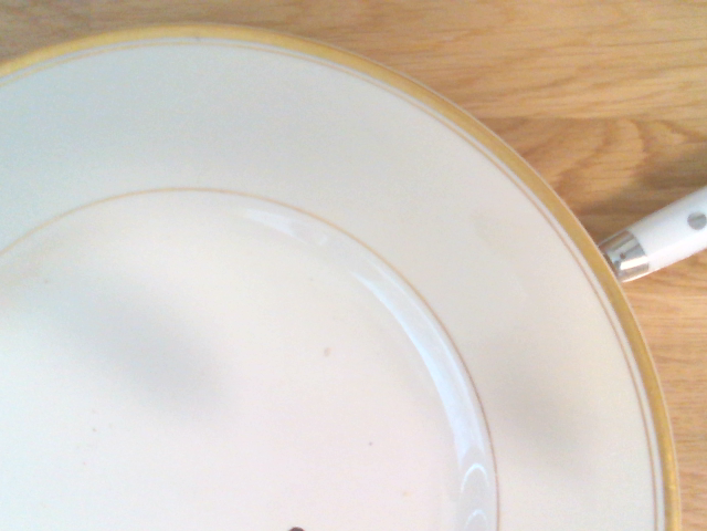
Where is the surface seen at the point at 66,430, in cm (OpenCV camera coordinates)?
(-8.1, 4.8, 18.9)

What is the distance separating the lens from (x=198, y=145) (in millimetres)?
182

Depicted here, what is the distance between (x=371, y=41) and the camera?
7.76 inches

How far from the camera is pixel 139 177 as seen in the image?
0.19 m

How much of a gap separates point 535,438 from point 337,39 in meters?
0.12

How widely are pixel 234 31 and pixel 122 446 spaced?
0.12 meters

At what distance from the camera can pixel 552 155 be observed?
193 mm

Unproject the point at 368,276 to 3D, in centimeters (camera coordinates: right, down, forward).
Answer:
(0.4, 0.5, 18.3)

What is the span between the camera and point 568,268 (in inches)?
6.66

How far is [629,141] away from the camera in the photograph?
0.19 meters

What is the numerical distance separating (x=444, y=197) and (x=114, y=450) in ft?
0.38

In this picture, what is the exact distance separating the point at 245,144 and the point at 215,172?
0.47 inches

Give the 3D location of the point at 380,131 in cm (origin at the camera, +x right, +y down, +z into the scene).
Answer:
(0.7, -3.3, 17.3)

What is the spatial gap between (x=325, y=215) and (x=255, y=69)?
4.2 cm

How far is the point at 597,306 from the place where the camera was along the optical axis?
0.551 feet

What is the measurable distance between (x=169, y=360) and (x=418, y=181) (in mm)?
86

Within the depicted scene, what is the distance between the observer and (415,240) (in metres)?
0.18

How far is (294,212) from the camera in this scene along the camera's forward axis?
0.602ft
